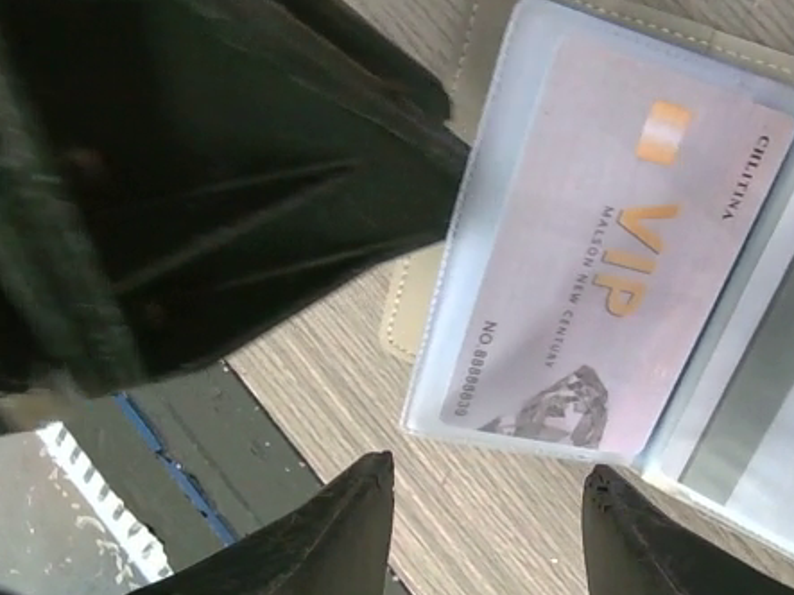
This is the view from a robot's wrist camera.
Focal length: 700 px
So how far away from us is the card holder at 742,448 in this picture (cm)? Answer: ~16.5 centimetres.
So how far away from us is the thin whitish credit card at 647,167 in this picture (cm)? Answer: ~13.7 centimetres.
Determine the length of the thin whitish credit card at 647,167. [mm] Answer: ~82 millimetres.
